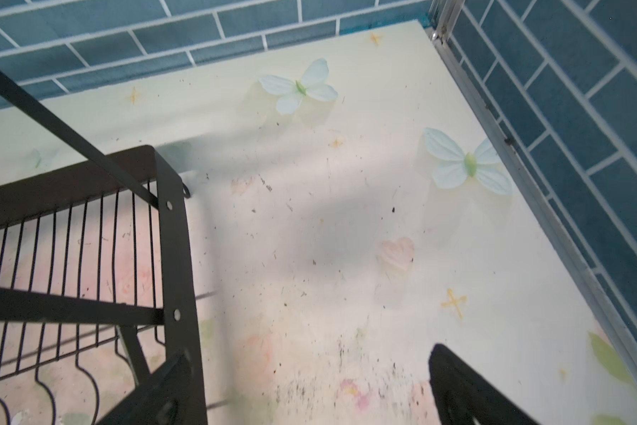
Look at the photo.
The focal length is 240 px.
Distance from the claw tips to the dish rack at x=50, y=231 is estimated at 14.2 in.
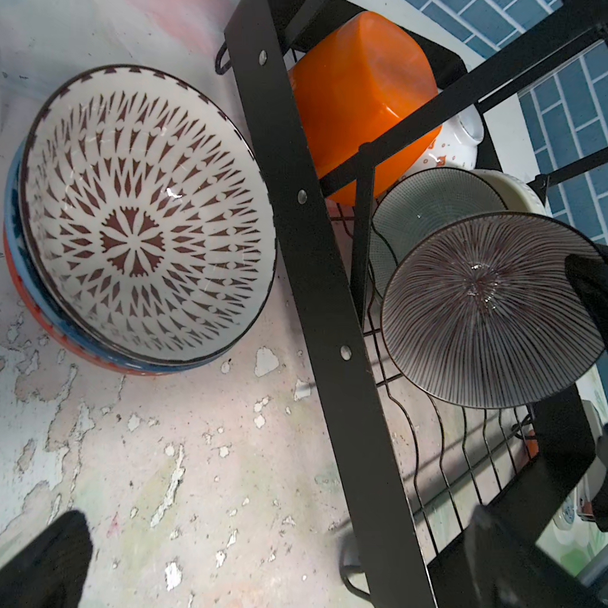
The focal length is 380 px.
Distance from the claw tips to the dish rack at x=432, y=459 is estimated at 11.7 in.
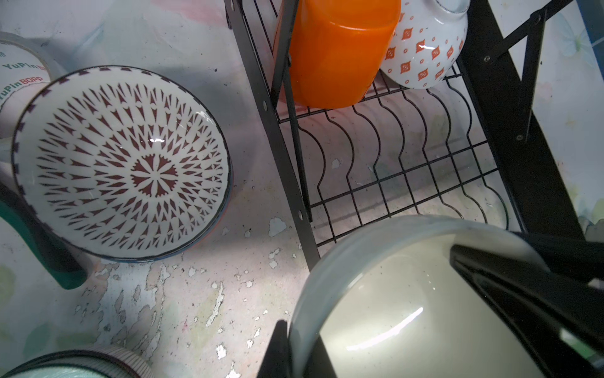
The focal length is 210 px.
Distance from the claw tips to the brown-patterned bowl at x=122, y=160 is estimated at 6.9 in.
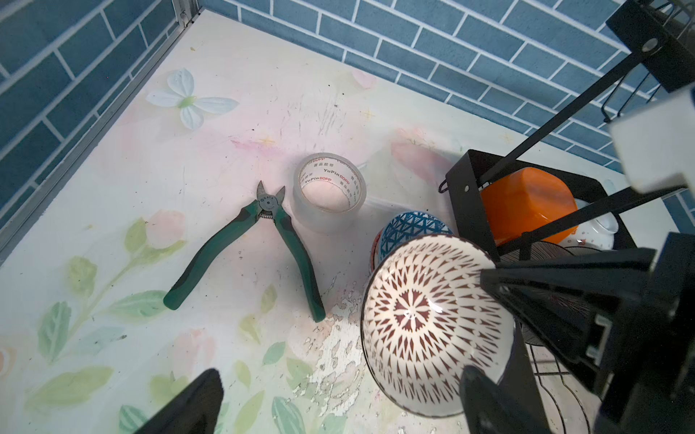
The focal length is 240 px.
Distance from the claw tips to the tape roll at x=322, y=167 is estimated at 11.0 in.
